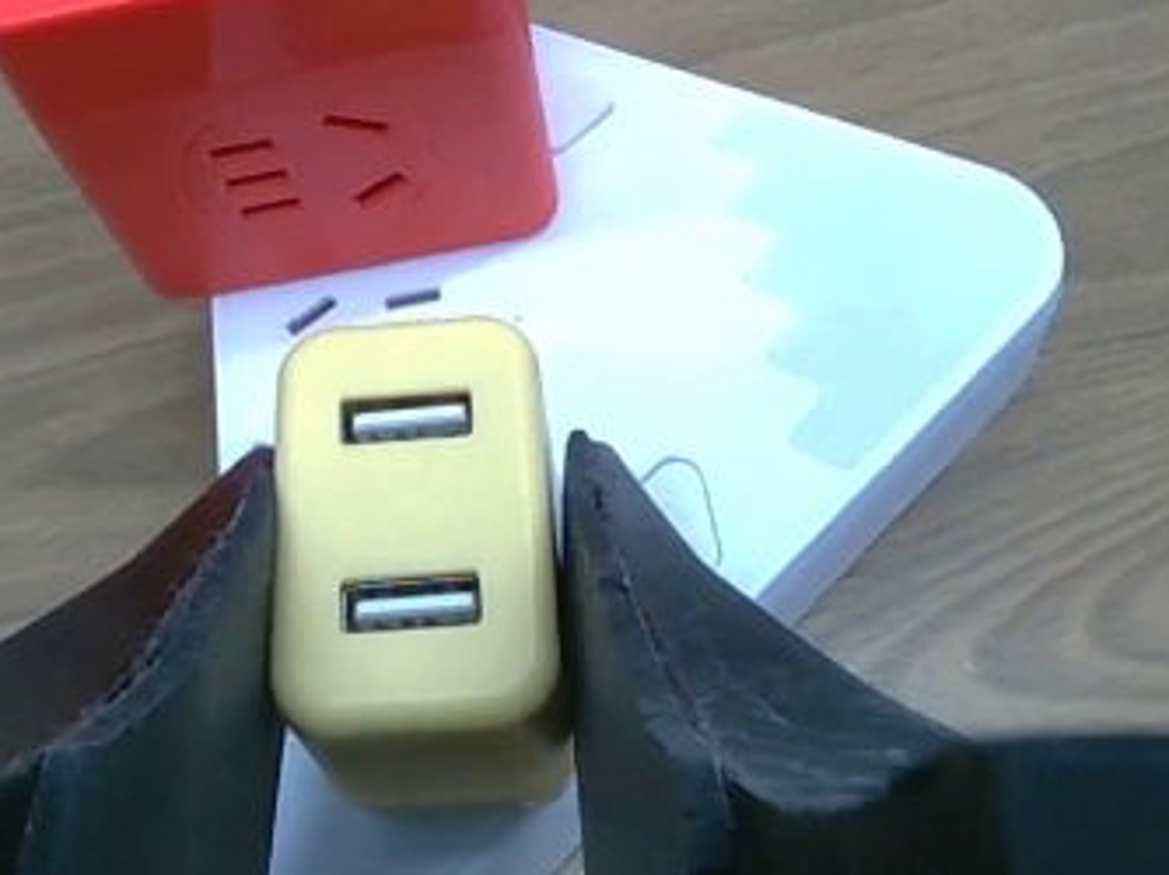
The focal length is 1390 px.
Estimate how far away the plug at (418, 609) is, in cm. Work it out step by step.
Physical size: about 4.6 cm
Endpoints: (410, 324), (424, 804)
Size in the image = sqrt((424 - 410)^2 + (804 - 324)^2) = 480 px
Depth = focal length * physical size / size in the image = 1390 * 4.6 / 480 = 13.3 cm
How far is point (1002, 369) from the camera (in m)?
0.170
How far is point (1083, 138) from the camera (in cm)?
23.9
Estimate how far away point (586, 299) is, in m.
0.171
